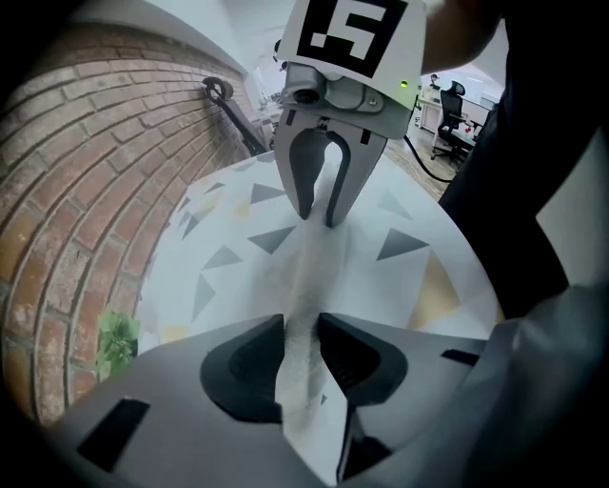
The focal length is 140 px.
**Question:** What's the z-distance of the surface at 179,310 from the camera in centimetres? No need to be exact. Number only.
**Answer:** 17

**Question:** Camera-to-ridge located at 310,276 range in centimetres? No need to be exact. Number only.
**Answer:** 13

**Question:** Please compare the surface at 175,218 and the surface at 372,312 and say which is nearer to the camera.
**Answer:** surface at 372,312

